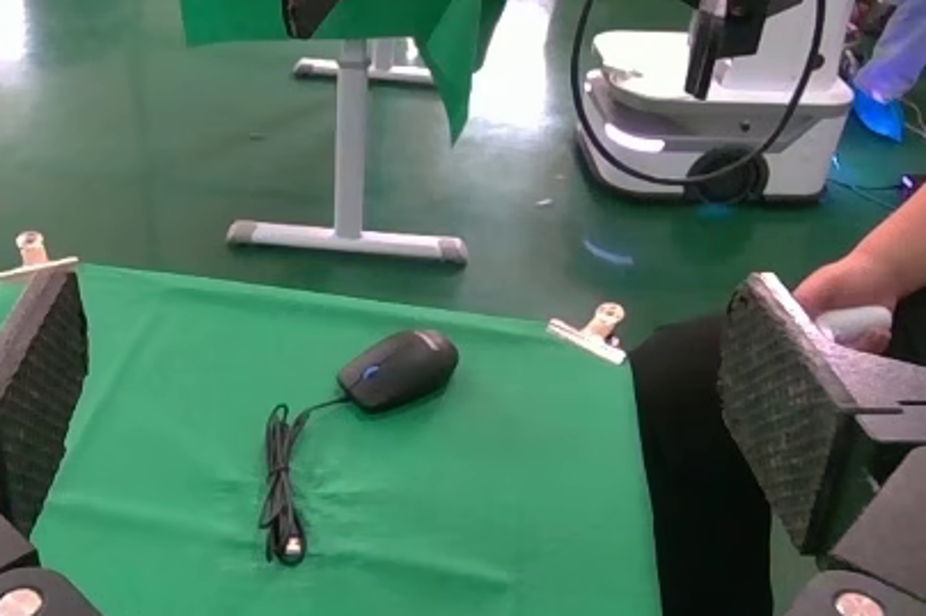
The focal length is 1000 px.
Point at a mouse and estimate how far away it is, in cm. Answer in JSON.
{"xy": [399, 372], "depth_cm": 82.3}
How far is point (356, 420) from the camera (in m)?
0.812
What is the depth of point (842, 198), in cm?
268.8
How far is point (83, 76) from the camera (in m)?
3.262
